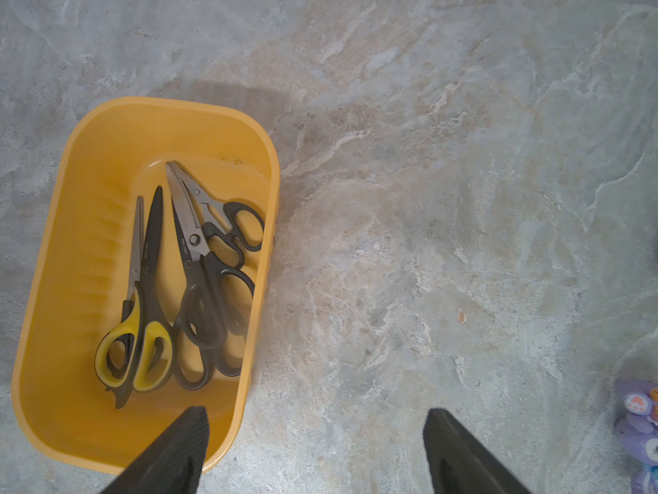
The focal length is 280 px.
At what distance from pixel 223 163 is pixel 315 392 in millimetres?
218

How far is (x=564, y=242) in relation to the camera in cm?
26.0

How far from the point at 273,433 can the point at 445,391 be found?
0.510 ft

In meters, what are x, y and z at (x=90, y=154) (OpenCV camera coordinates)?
(-0.198, -0.072, 0.223)

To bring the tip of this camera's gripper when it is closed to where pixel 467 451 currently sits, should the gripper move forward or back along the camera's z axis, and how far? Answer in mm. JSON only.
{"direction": "back", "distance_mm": 22}

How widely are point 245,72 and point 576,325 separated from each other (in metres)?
0.379

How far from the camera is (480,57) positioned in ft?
0.936

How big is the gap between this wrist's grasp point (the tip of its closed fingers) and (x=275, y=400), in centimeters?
17.0

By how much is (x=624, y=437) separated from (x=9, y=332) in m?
0.546

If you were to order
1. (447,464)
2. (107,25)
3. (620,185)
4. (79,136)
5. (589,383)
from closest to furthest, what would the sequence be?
(447,464), (79,136), (589,383), (620,185), (107,25)

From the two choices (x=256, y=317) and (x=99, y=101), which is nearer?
(x=256, y=317)

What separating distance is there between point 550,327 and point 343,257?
0.189 meters

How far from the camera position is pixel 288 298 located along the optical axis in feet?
0.830

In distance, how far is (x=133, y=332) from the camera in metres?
0.237

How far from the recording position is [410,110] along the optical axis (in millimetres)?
278

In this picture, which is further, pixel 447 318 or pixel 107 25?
pixel 107 25

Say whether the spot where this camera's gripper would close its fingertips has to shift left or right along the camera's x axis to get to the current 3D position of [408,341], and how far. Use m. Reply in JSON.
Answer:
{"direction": "right", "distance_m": 0.075}

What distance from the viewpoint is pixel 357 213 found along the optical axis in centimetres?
26.4

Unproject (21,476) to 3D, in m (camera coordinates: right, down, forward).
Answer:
(-0.284, 0.197, 0.229)

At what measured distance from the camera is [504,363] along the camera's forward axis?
0.245 meters

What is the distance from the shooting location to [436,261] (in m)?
0.258

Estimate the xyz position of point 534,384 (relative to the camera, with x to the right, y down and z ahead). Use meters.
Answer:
(0.176, 0.111, 0.242)

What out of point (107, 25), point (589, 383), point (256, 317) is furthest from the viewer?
point (107, 25)

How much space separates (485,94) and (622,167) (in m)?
0.135

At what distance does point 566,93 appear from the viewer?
27.9 centimetres

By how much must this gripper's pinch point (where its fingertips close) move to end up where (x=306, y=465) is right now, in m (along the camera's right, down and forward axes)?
(-0.015, 0.122, 0.139)

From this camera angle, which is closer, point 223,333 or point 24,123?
point 223,333
